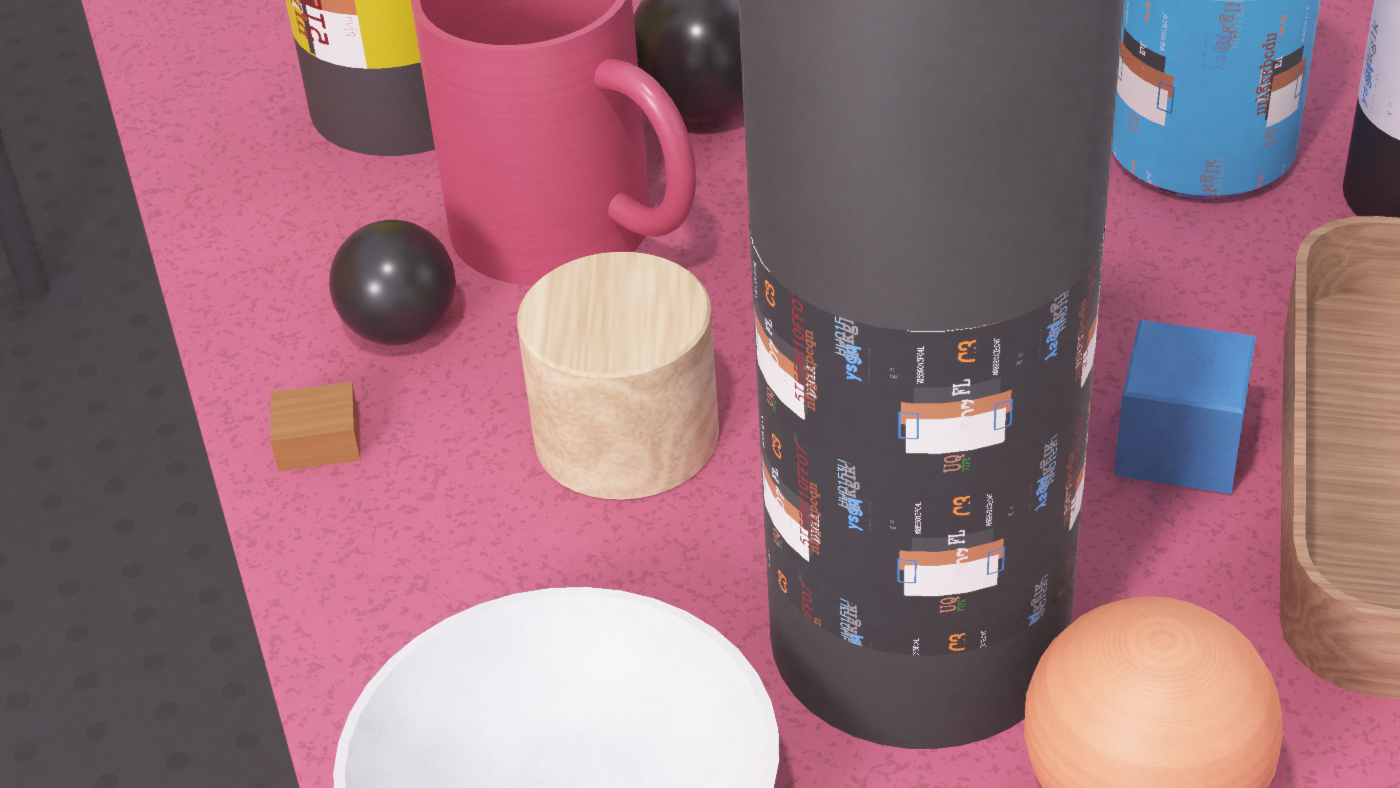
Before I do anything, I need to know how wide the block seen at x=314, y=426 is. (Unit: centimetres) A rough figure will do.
About 3 centimeters
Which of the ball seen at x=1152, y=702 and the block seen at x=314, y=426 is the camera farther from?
The block
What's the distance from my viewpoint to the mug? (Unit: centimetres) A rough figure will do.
About 75 centimeters
